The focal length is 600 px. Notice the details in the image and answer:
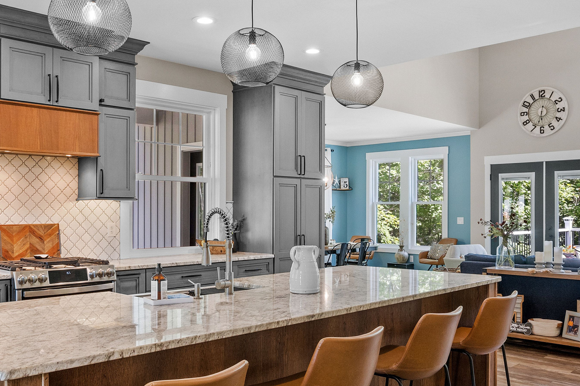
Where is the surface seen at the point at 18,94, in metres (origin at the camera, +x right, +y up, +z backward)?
(-1.91, 0.69, -4.23)

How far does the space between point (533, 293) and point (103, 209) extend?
13.5ft

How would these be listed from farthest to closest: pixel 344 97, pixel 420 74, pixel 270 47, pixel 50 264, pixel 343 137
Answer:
pixel 343 137 → pixel 420 74 → pixel 50 264 → pixel 344 97 → pixel 270 47

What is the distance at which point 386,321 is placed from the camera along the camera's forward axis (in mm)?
3270

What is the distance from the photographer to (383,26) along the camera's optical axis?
4616 mm

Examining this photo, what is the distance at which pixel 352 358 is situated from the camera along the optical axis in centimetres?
221

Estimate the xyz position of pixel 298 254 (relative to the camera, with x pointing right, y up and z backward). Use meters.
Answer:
(0.04, -0.30, -2.90)

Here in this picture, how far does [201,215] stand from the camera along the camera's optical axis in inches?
229

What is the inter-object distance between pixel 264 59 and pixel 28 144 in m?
2.29

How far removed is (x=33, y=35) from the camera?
14.1 ft

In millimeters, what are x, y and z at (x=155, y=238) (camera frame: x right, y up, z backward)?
(-1248, -423, -5572)

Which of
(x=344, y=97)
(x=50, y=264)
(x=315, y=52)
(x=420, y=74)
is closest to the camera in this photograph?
(x=344, y=97)

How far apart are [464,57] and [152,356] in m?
8.87

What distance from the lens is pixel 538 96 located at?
9529mm

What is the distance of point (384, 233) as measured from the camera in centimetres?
1152

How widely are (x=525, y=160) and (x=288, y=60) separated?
544cm

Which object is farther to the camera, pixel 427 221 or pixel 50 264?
pixel 427 221

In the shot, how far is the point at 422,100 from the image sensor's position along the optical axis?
8.84 metres

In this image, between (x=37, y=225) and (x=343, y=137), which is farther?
(x=343, y=137)

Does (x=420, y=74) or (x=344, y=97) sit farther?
(x=420, y=74)

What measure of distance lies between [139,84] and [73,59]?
2.85 ft

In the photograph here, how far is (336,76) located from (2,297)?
2551 mm

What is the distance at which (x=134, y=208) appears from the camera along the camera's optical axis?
5.39 m
